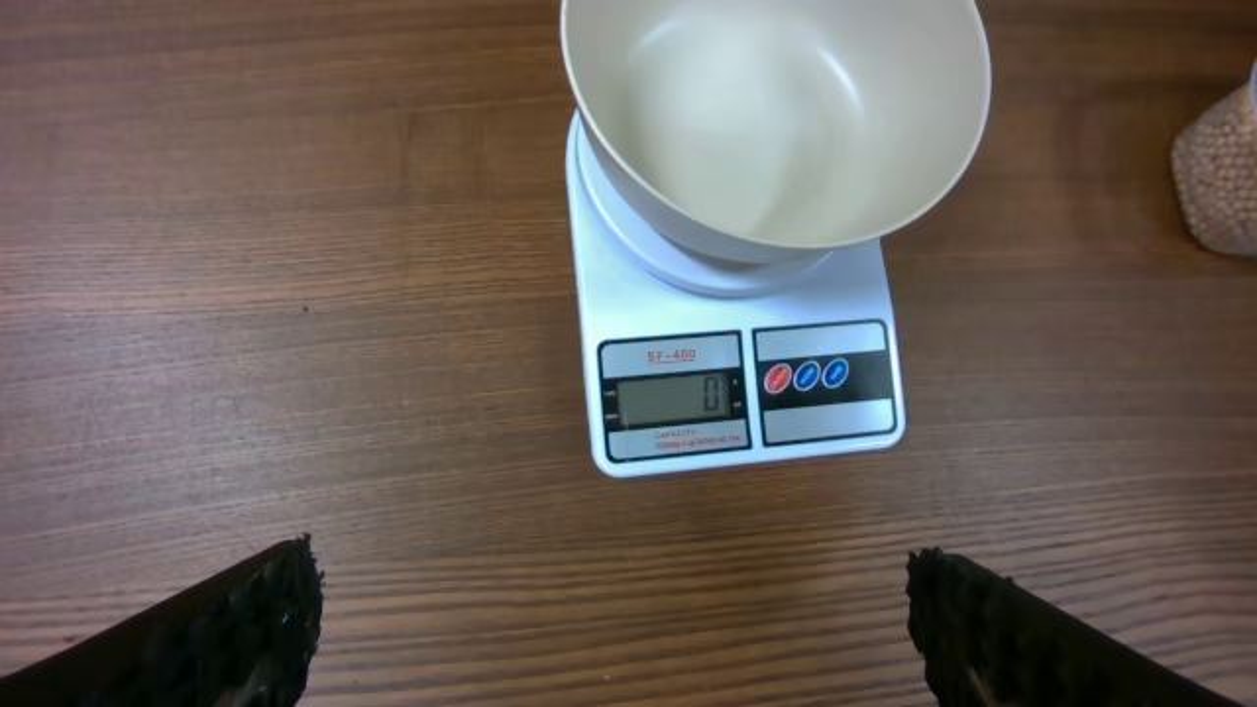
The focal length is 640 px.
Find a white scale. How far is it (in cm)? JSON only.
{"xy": [743, 352], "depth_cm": 29.9}
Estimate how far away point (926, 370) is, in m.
0.33
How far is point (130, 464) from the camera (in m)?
0.28
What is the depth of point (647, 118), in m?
0.29
